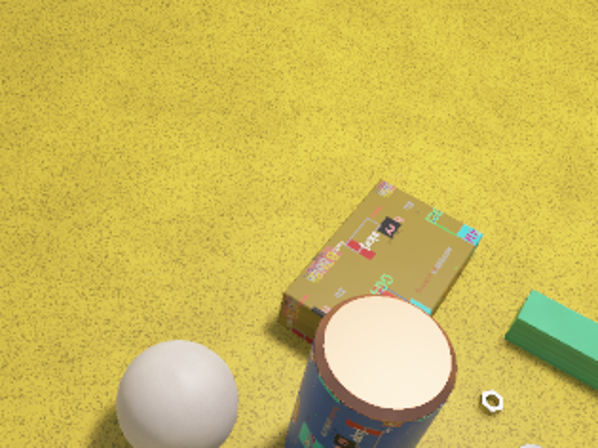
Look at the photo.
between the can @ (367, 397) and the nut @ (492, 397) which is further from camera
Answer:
The nut.
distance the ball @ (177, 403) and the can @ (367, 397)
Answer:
10.4 centimeters.
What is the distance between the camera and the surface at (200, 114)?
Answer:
59.1 centimeters.
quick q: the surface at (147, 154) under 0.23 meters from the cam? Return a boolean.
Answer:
False
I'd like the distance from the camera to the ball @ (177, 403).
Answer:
35.6 centimeters.
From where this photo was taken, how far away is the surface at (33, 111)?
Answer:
56.8 centimeters.
